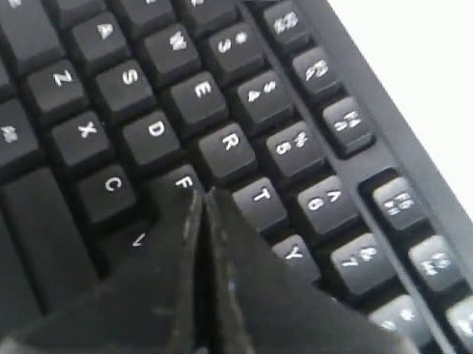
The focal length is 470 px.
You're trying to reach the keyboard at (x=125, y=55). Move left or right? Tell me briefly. The answer is left.
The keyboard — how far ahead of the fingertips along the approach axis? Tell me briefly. About 4.9 cm.
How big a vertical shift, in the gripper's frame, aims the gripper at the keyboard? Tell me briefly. Should be 3.9 cm up.
